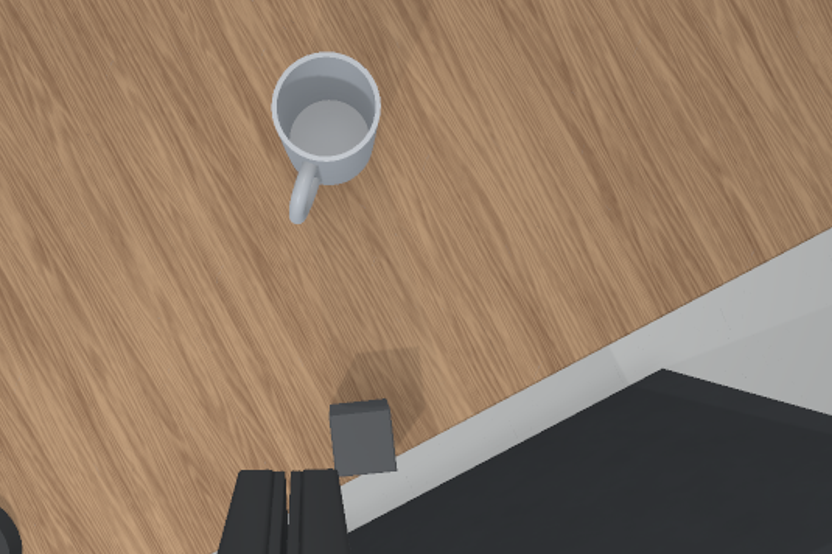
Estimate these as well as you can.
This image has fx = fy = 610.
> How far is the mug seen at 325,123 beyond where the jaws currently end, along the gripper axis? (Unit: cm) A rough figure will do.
The remaining forward travel before the fingers are even with the mug seen at 325,123 is 37 centimeters.
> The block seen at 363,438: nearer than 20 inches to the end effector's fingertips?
yes
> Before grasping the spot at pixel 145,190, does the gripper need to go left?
yes
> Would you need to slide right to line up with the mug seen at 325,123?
yes
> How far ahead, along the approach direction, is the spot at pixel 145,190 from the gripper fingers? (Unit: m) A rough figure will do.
The spot at pixel 145,190 lies ahead of the gripper tips, along the gripper axis, by 0.36 meters.
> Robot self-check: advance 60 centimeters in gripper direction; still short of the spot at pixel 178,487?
no
